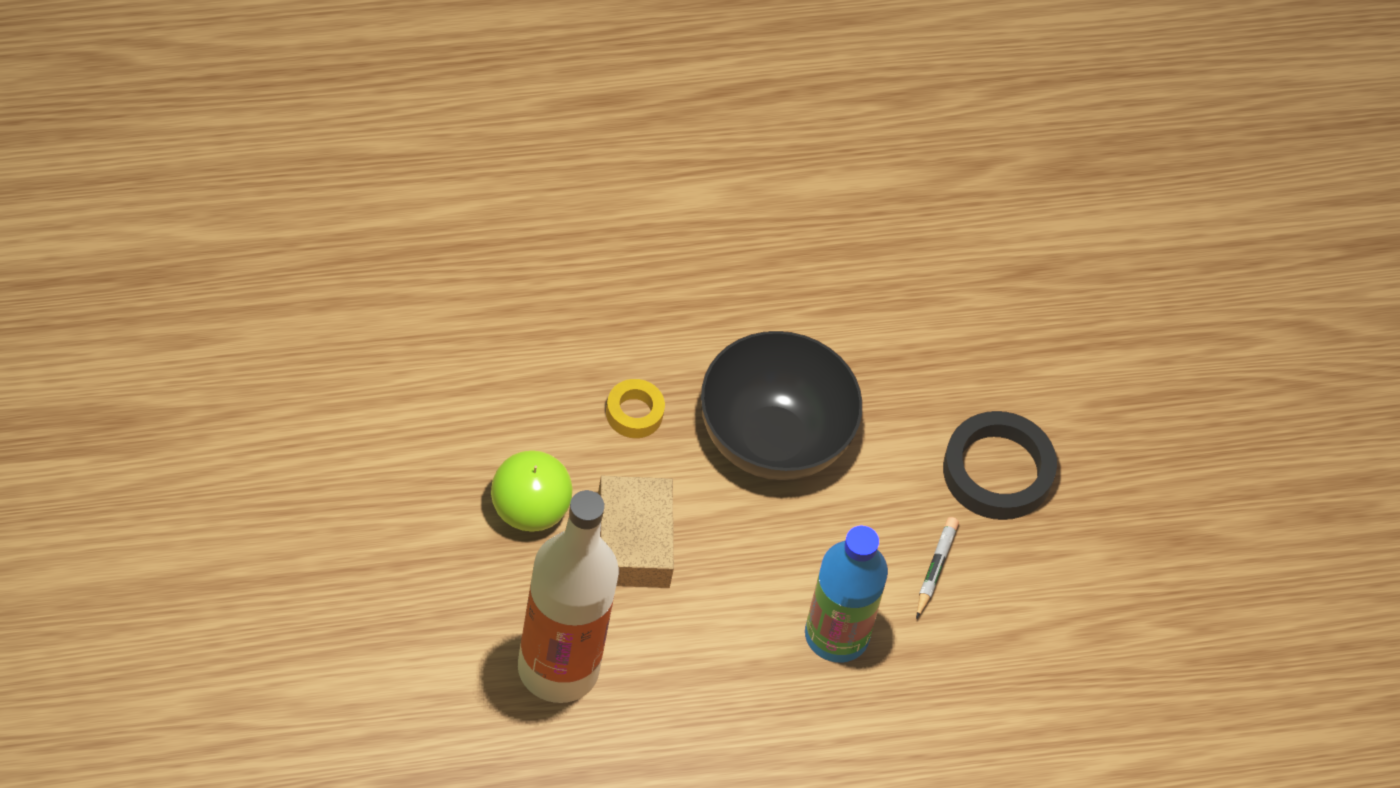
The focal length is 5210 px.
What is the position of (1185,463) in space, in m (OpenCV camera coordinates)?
(0.465, 0.067, 4.994)

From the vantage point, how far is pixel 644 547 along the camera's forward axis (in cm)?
483.9

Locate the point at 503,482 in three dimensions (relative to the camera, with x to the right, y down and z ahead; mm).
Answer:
(-182, 82, 4835)

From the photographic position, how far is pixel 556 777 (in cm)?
475.0

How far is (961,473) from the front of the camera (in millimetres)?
4934

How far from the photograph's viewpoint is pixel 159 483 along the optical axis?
486.3 cm

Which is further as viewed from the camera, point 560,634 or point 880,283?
point 880,283

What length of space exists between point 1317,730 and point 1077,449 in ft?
1.186

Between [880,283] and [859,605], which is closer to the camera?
[859,605]

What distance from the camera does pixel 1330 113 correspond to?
522.4 centimetres

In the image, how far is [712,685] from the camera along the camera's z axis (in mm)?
4816

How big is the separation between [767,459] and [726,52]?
0.470m

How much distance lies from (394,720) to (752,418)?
0.474 metres

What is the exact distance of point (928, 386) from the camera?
5008 millimetres

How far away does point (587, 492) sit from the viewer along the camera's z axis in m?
4.559

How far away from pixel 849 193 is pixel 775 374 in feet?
0.782
